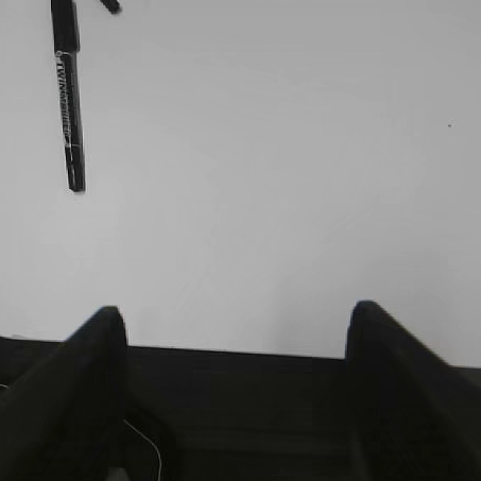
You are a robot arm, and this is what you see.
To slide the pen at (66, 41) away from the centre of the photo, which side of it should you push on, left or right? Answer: right
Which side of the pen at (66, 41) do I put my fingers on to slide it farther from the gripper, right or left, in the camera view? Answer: right
